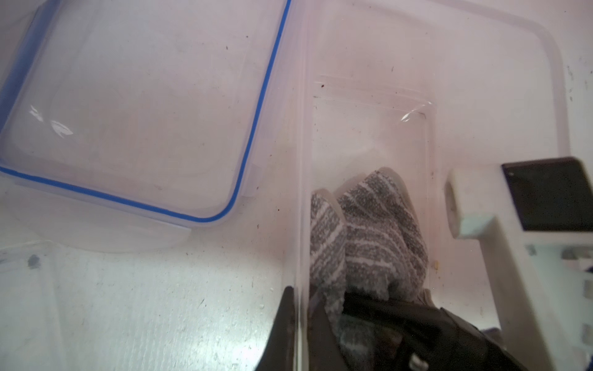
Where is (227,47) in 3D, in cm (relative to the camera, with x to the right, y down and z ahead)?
(-5.4, -9.7, 15.9)

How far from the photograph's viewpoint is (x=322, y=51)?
0.175m

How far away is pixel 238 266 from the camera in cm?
14.7

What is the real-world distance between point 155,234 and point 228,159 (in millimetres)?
67

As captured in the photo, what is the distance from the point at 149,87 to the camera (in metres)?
0.145

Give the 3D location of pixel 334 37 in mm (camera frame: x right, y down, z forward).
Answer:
(32, -118, 179)

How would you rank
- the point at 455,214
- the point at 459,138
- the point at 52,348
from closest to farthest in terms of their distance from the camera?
the point at 455,214, the point at 52,348, the point at 459,138

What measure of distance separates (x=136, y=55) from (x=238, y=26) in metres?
0.076

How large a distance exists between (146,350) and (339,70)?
23.6cm

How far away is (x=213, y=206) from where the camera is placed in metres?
0.147

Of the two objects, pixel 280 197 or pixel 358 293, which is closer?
pixel 358 293

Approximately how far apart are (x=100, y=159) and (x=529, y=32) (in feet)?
1.410

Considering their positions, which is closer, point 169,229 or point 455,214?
point 455,214

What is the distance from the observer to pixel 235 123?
155 millimetres

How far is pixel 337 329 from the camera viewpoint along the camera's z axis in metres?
0.112

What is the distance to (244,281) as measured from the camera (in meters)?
0.147

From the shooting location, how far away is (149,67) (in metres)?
0.146
